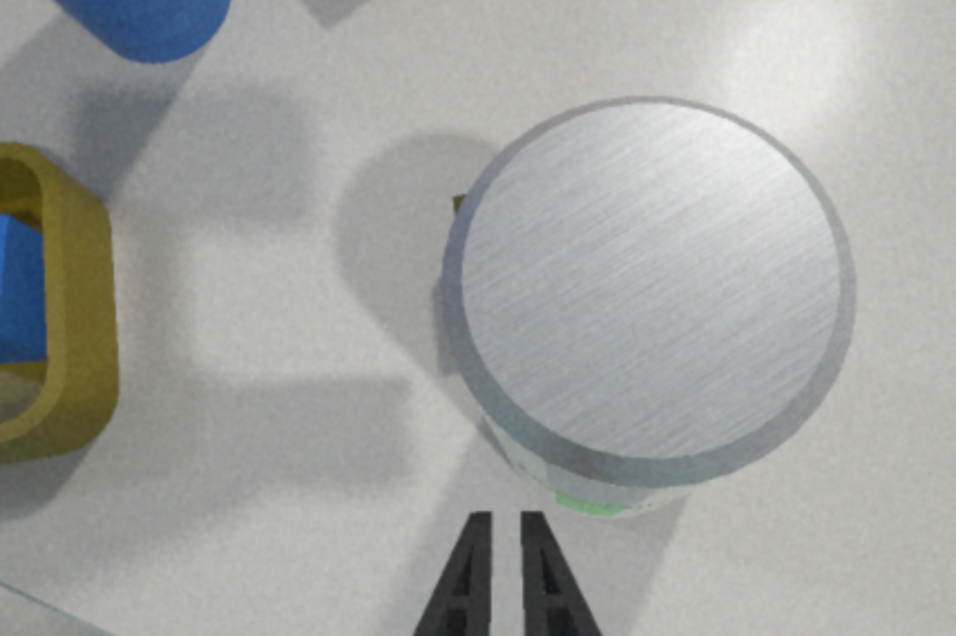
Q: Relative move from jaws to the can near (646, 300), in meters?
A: right: 0.022 meters; up: 0.043 meters; back: 0.007 meters
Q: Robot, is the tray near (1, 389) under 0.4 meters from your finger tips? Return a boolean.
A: true
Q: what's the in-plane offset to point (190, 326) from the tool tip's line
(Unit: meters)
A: left: 0.103 meters; up: 0.004 meters
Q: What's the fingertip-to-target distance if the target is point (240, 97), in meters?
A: 0.205 meters
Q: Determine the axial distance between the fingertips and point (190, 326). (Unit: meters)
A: 0.124 meters
